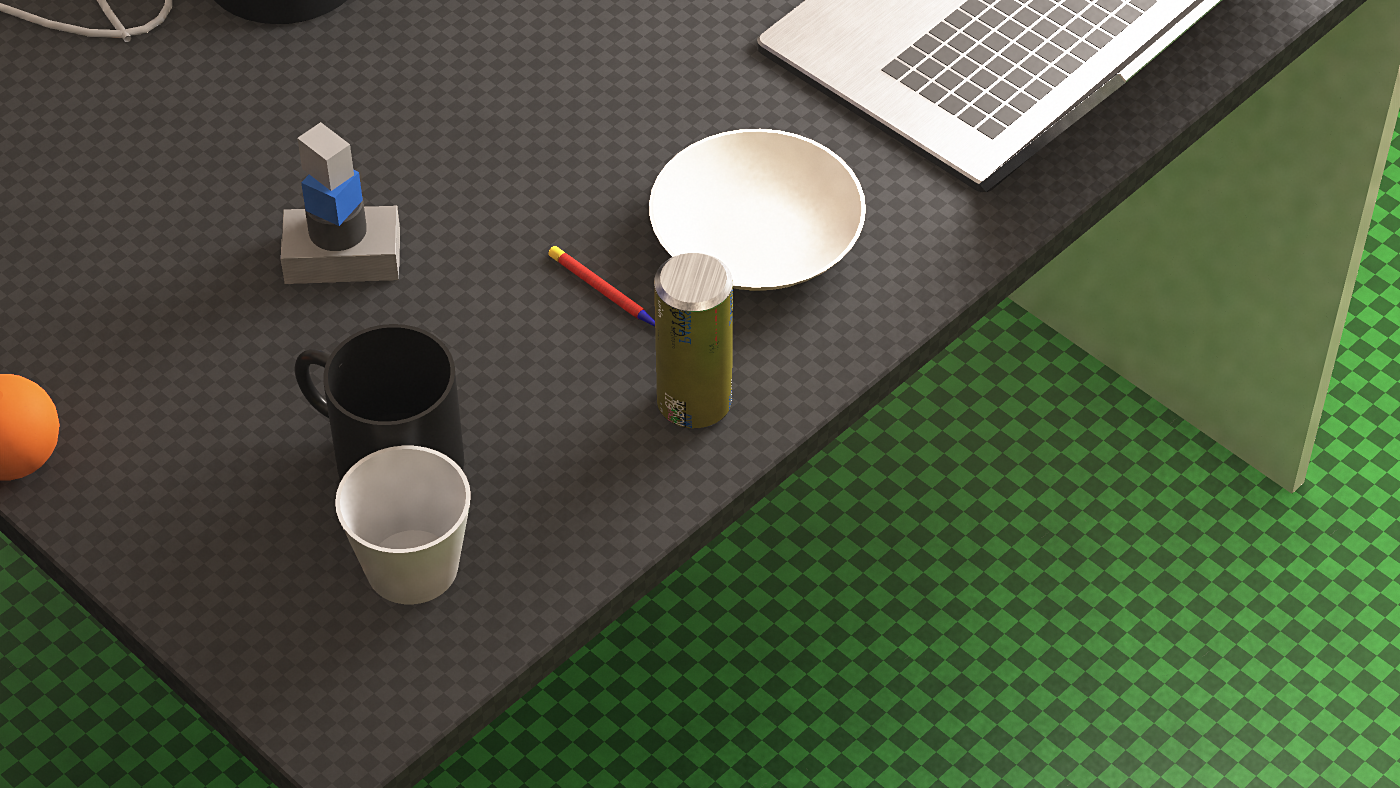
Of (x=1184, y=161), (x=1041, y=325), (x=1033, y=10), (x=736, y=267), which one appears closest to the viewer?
(x=736, y=267)

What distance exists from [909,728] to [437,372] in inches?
35.90

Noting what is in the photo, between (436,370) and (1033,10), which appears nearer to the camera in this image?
(436,370)

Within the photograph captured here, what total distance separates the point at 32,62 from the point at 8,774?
2.533 feet

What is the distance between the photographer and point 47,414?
2013 millimetres

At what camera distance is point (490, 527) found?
2.01 metres

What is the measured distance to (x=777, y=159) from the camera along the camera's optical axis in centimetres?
220.7

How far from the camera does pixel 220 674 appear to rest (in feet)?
6.36

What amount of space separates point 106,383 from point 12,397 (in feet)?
0.34

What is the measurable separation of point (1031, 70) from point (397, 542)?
642mm

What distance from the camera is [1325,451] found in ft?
9.81

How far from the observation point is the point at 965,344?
3.08 metres

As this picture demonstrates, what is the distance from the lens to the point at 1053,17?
2.31 m

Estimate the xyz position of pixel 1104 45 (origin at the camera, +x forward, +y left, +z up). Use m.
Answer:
(2.292, -0.315, 0.272)

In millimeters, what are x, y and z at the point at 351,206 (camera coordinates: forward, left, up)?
(2114, 250, 135)

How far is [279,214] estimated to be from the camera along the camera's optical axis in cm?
219.9

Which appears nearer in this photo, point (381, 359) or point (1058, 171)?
point (381, 359)
